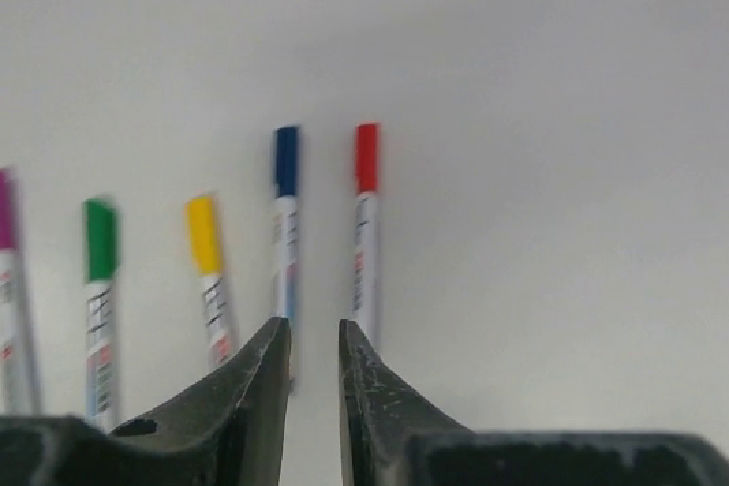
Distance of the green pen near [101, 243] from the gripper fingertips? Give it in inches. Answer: The gap is 6.4 in.
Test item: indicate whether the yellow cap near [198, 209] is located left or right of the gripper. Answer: I'm going with left.
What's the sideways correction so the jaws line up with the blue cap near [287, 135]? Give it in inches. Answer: Looks like 1.1 in left.
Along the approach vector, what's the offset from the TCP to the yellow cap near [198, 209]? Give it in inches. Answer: Estimated 4.5 in.
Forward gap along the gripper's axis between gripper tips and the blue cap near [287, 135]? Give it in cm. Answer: About 15.3 cm, forward only.
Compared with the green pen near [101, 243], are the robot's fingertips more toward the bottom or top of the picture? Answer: The robot's fingertips are closer to the bottom edge than the green pen near [101, 243].
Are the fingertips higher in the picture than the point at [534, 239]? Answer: No.
